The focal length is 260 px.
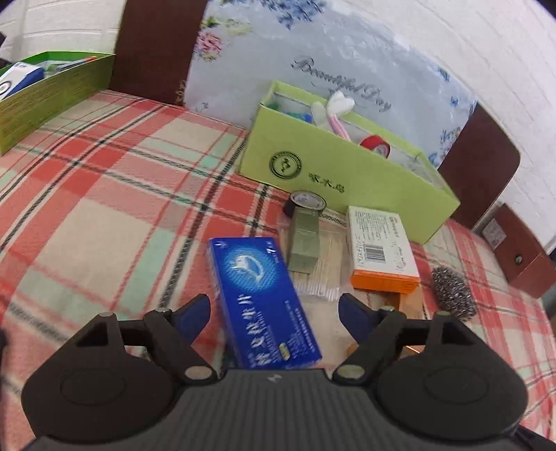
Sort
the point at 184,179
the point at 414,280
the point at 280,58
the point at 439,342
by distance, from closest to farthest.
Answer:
the point at 439,342, the point at 414,280, the point at 184,179, the point at 280,58

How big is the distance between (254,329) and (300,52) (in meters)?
0.373

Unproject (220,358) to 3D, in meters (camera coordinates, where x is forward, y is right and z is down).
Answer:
(0.150, -0.035, 0.080)

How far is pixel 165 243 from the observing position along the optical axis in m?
0.194

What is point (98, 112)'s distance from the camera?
285 millimetres

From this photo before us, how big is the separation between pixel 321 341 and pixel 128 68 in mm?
503

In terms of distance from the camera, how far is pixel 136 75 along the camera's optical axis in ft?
1.132

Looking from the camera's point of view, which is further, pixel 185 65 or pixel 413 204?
pixel 185 65

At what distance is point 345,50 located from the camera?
12.00 inches

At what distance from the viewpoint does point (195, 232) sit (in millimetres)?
213

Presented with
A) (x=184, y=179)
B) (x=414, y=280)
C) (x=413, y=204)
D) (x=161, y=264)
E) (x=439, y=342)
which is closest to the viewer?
(x=439, y=342)

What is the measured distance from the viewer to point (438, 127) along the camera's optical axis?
0.363m

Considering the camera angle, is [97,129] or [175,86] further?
[175,86]

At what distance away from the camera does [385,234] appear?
0.835 ft

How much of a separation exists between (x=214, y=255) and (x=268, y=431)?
0.494ft

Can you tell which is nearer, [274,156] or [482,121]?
[274,156]

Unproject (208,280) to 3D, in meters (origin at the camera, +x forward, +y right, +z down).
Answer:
(0.188, -0.049, 0.034)

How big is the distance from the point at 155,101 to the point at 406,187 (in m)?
0.408

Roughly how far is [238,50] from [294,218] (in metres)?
0.288

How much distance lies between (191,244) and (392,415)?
0.190 meters

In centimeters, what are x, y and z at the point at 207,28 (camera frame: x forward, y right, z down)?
(29.0, -10.1, -31.3)

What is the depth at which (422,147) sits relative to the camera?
1.292 ft

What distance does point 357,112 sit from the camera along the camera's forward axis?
37.1cm
